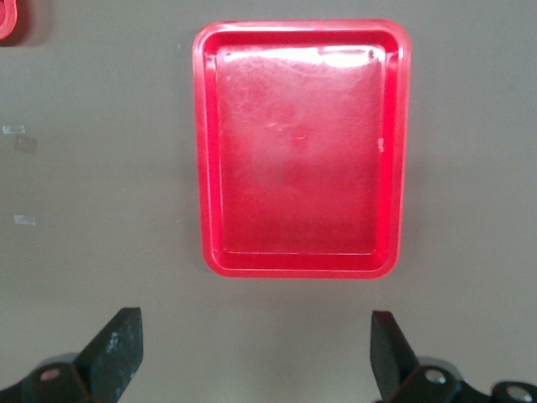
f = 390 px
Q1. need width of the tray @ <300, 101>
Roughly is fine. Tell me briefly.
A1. 0.27 m or so.

